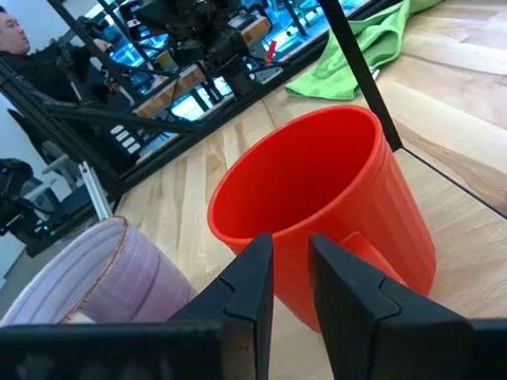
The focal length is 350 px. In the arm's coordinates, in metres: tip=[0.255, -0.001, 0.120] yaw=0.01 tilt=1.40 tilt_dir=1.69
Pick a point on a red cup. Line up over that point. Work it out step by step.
Red cup: pixel (315, 183)
Going straight down, the gripper lands: below the image
Offset right in the image ~ 0.000 m
Offset up in the image ~ 0.086 m
Image right, in the arm's axes = (cos(yaw), sin(yaw)) = (cos(0.01), sin(0.01)) = (1.000, 0.010)
Image up, in the arm's axes = (-sin(yaw), cos(yaw)) = (-0.010, 1.000)
Move = offset right * image right + offset up * image up = 0.000 * (1.000, 0.010) + 0.086 * (-0.010, 1.000) = (-0.001, 0.086) m
Goal = tip + move = (0.255, -0.001) + (-0.001, 0.086) = (0.254, 0.085) m
Length of the move = sqrt((-0.001)**2 + 0.086**2) = 0.086 m
Lined up before moving (within 0.02 m)? 0.086 >= 0.02, so no
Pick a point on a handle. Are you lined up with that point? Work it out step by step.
Handle: pixel (355, 243)
Going straight down, the gripper lands: below the image
Offset right in the image ~ 0.014 m
Offset up in the image ~ 0.011 m
Image right, in the arm's axes = (cos(yaw), sin(yaw)) = (cos(0.01), sin(0.01)) = (1.000, 0.010)
Image up, in the arm's axes = (-sin(yaw), cos(yaw)) = (-0.010, 1.000)
Move = offset right * image right + offset up * image up = 0.014 * (1.000, 0.010) + 0.011 * (-0.010, 1.000) = (0.014, 0.011) m
Goal = tip + move = (0.255, -0.001) + (0.014, 0.011) = (0.269, 0.010) m
Length of the move = sqrt(0.014**2 + 0.011**2) = 0.018 m
Lined up (within 0.02 m)? 0.018 < 0.02, so yes
